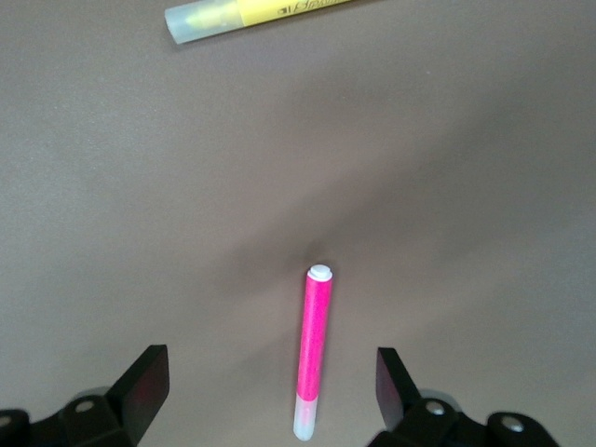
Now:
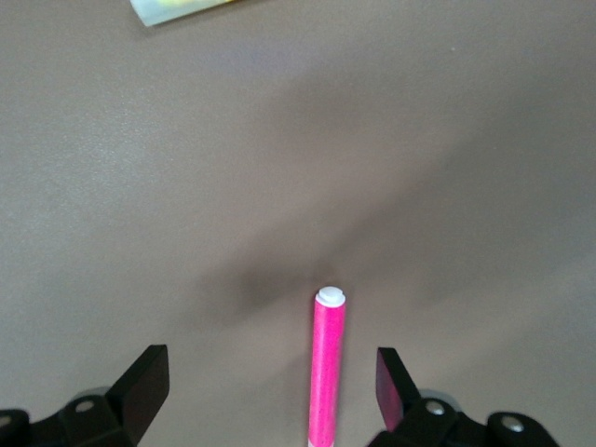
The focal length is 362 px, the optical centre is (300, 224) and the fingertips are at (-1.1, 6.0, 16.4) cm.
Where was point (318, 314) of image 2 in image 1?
[309, 287]
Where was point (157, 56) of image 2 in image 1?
[185, 67]
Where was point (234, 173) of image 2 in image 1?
[243, 166]
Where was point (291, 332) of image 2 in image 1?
[285, 303]
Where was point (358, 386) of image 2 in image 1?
[341, 348]
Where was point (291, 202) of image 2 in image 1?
[291, 191]
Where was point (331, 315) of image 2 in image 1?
[320, 288]
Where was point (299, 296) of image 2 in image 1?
[292, 273]
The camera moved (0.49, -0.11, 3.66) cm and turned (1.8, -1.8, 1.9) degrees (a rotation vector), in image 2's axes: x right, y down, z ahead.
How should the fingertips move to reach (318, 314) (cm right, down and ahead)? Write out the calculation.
Match in image 1: (309, 287)
Lens distortion: small
Corrected for the turn = (309, 287) rotated by (-1.8, 1.8, -1.9) degrees = (323, 298)
Shift in y = 298 - 314 = -16 px
Pixels from centre = 298 - 224 = 74 px
Depth = (focal length * move down - pixels from centre * move ahead) / shift = (362 * (-0.11) - 74 * 3.66) / (-16) = (-39.82 - 270.84) / (-16) = -310.66 / (-16) = 19.4 cm
Right of the camera = (x - centre x) * depth / focal length = (318 - 300) * 19.4 / 362 = 1.0 cm
Down from the camera = (y - centre y) * depth / focal length = (314 - 224) * 19.4 / 362 = 4.8 cm
Offset = (right, down, depth) - fingertips = (1.0, 4.8, 19.4) - (-1.1, 6.0, 16.4) = (2.1, -1.2, 3.0) cm
Between the fingers? no
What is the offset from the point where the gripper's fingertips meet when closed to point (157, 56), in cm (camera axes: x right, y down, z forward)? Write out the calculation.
Match in image 1: (185, 67)
Lens distortion: small
Corrected for the turn = (185, 67) rotated by (-1.8, 1.8, -1.9) degrees = (194, 85)
Shift in x = 194 - 157 = 37 px
Pixels from centre = 194 - 300 = -106 px
Depth = (focal length * move right - pixels from centre * move ahead) / shift = (362 * 0.49 - (-106) * 3.66) / 37 = (177.38 - (-387.96)) / 37 = 565.34 / 37 = 15.3 cm
Right of the camera = (x - centre x) * depth / focal length = (157 - 300) * 15.3 / 362 = -6.0 cm
Down from the camera = (y - centre y) * depth / focal length = (56 - 224) * 15.3 / 362 = -7.1 cm
Offset = (right, down, depth) - fingertips = (-6.0, -7.1, 15.3) - (-1.1, 6.0, 16.4) = (-4.9, -13.1, -1.1) cm
Between the fingers? no
